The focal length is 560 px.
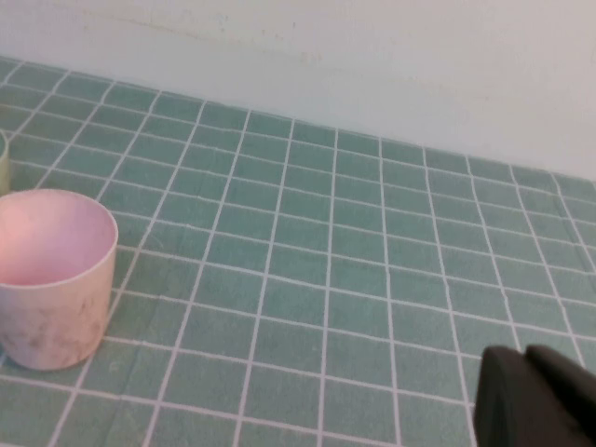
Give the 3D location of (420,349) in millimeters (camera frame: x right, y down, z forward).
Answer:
(85, 78, 370)

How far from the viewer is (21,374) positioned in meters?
0.30

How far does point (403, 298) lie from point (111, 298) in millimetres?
199

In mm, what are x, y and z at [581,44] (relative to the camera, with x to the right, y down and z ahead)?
(259, -166, 504)

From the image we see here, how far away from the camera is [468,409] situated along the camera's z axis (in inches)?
13.51

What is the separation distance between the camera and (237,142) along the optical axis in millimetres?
506

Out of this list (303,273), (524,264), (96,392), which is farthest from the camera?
(524,264)

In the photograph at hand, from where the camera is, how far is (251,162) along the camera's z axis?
48.7 centimetres

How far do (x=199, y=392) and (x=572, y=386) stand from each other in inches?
9.79

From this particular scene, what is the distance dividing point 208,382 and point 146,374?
0.03 meters

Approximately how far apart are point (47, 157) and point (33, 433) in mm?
229

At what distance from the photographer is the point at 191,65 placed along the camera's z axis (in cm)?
53.3

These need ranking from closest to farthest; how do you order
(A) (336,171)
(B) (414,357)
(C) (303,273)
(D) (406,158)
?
(B) (414,357), (C) (303,273), (A) (336,171), (D) (406,158)

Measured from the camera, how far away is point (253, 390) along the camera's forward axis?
1.053 ft

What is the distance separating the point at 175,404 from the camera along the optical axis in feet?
1.00

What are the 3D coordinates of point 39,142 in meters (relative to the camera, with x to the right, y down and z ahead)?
(-0.197, -0.069, 0.446)

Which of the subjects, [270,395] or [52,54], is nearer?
[270,395]

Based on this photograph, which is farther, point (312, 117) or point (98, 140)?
point (312, 117)

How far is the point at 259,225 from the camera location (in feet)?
1.40

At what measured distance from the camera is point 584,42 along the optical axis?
50.2 centimetres

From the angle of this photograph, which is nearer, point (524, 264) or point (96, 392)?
point (96, 392)

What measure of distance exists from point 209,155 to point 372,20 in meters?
0.19

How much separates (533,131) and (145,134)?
37.1 centimetres
